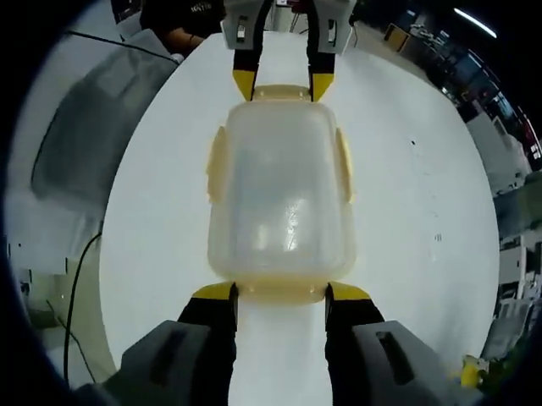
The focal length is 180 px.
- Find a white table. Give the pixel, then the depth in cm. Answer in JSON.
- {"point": [423, 211], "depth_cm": 25}
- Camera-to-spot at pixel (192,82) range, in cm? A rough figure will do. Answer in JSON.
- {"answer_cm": 29}
